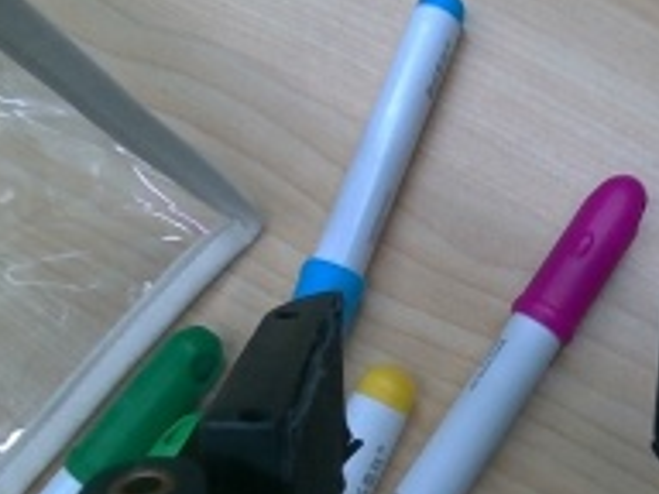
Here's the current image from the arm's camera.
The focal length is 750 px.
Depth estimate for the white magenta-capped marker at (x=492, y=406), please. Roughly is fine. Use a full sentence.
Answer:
The estimated depth of the white magenta-capped marker at (x=492, y=406) from the camera is 0.18 m.
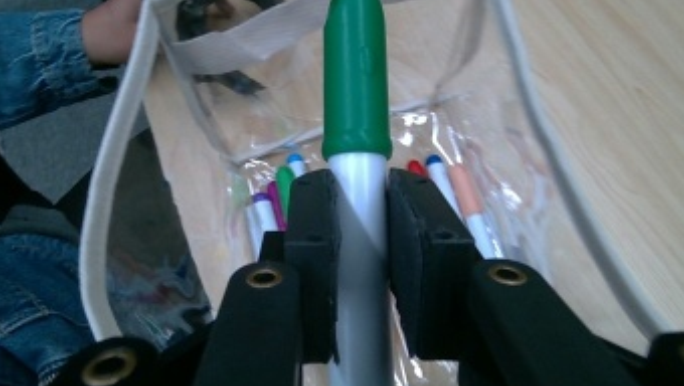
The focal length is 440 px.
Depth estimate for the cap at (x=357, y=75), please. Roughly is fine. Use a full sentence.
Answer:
The estimated depth of the cap at (x=357, y=75) from the camera is 0.11 m.
